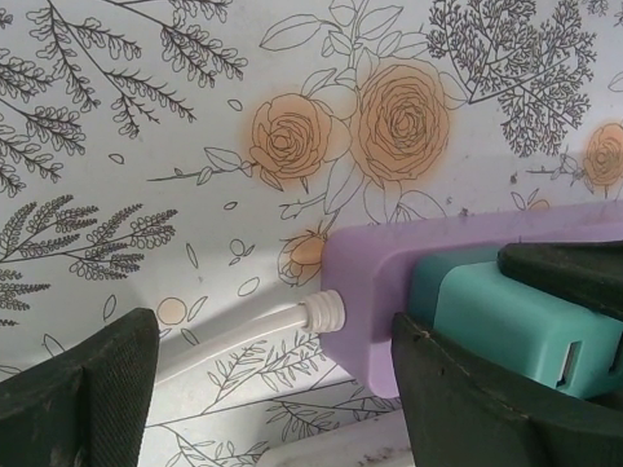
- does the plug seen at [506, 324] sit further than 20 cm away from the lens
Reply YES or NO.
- NO.
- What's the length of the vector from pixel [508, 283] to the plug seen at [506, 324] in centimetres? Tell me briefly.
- Around 1.4 cm.
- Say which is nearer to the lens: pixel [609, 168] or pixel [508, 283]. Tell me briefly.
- That would be pixel [508, 283].
